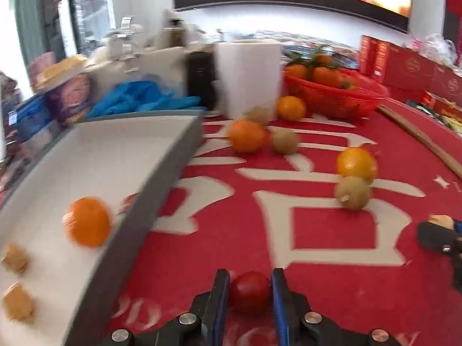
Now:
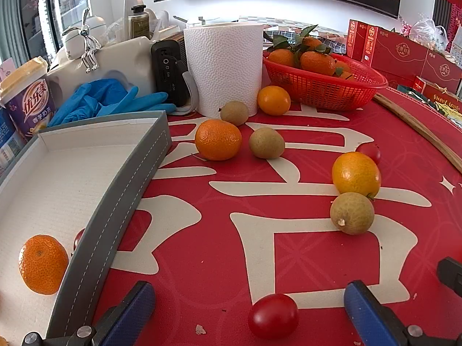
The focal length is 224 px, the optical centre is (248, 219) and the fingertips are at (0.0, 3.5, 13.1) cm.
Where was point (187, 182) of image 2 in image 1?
[218, 168]
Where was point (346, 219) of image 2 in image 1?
[347, 196]
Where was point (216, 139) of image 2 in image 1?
[245, 135]
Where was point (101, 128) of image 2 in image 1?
[142, 122]
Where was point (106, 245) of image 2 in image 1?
[150, 212]
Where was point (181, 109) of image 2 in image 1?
[211, 112]
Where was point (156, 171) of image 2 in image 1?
[191, 159]
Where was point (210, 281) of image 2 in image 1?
[238, 240]
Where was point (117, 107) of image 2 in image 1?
[155, 105]
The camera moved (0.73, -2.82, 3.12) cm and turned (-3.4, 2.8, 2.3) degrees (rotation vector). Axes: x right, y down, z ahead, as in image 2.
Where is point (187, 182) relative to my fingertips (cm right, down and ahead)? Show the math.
Match in image 1: (218, 168)
Lens distortion: small
Without the rotation = (218, 168) rotated by (3.4, -2.8, -2.3) degrees = (204, 155)
Disparity in y = 155 - 182 = -27 px
Pixels from centre = 155 - 219 = -64 px
Depth = (focal length × move down - pixels from centre × move ahead) / disparity = (224 × (-2.82) - (-64) × 3.12) / (-27) = (-631.68 - (-199.68)) / (-27) = -432 / (-27) = 16.0 cm
Right of the camera ≈ -4.6 cm
Down from the camera ≈ -2.7 cm
From the fingertips = (right, down, depth) - fingertips = (-4.6, -2.7, 16.0) - (0.0, 3.5, 13.1) = (-4.6, -6.2, 2.9) cm
Would closing now pinch that exact spot? no
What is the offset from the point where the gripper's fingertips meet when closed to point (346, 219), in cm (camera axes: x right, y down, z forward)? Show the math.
Match in image 1: (347, 196)
Lens distortion: small
Without the rotation = (347, 196) rotated by (3.4, -2.8, -2.3) degrees = (334, 179)
Disparity in y = 179 - 219 = -40 px
Pixels from centre = 179 - 219 = -40 px
Depth = (focal length × move down - pixels from centre × move ahead) / disparity = (224 × (-2.82) - (-40) × 3.12) / (-40) = (-631.68 - (-124.8)) / (-40) = -506.88 / (-40) = 12.7 cm
Right of the camera ≈ 6.0 cm
Down from the camera ≈ 0.0 cm
From the fingertips = (right, down, depth) - fingertips = (6.0, 0.0, 12.7) - (0.0, 3.5, 13.1) = (6.0, -3.5, -0.4) cm
Would closing now pinch that exact spot? no
